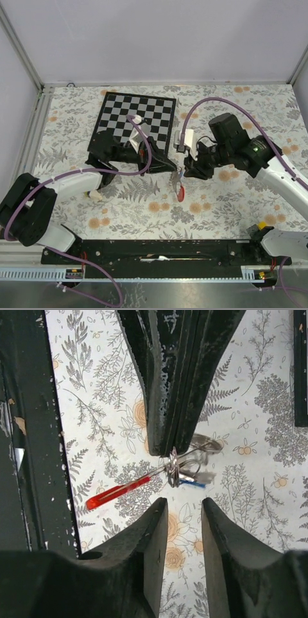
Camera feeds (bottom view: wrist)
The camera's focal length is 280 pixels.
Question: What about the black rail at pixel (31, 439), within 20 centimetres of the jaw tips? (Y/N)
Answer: N

